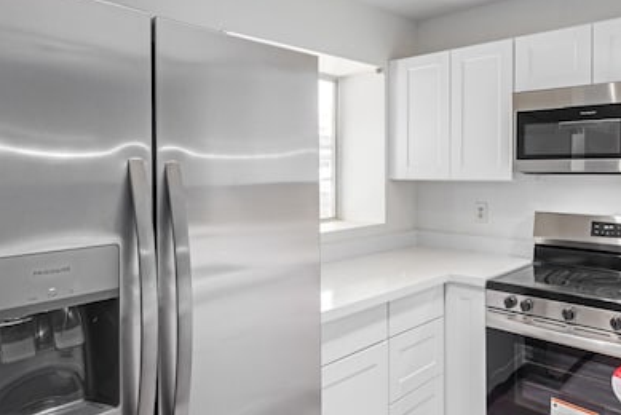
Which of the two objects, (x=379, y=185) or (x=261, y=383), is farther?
(x=379, y=185)

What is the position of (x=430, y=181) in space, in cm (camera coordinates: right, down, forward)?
(80, -18, 319)

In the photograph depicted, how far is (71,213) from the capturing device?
3.52 feet

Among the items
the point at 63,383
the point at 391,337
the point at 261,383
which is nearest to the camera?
the point at 63,383

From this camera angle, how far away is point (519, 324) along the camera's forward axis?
214 cm

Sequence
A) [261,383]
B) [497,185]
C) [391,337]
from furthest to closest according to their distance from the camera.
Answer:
[497,185], [391,337], [261,383]

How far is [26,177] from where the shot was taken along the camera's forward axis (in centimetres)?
101

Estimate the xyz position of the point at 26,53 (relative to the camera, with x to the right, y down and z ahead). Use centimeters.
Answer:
(-55, -30, 100)

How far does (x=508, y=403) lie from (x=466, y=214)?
1.18 meters

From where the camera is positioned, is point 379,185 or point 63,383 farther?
point 379,185

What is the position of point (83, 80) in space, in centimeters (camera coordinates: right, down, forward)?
(-47, -27, 107)

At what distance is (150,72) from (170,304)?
55 centimetres

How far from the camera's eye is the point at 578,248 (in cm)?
247

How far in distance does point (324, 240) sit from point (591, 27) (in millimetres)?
1700

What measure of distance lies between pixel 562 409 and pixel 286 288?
4.50 feet

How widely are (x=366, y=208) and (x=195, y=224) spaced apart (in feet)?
6.56

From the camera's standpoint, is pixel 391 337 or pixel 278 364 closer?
pixel 278 364

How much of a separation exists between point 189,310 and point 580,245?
2.07 meters

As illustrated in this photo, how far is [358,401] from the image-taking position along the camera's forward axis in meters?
2.03

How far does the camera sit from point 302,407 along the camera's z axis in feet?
5.26

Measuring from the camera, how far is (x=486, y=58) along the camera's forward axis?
2550 mm

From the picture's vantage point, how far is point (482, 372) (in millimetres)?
2347

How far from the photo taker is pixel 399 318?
2206mm
